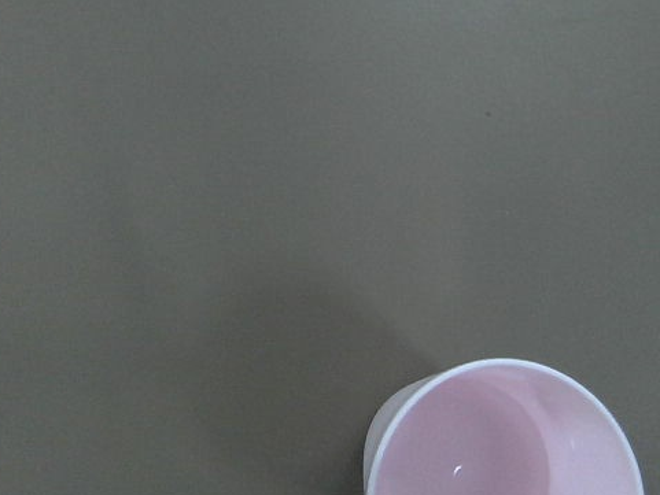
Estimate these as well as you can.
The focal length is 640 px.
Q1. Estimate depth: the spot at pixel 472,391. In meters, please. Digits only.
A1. 0.251

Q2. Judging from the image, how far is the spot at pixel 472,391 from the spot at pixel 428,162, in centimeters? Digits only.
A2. 9.6

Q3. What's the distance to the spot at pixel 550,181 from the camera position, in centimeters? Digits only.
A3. 27.4

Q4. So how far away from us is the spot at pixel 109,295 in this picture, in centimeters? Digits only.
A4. 25.2

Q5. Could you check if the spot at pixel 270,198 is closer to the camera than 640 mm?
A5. Yes

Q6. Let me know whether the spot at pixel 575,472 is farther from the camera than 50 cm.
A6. No

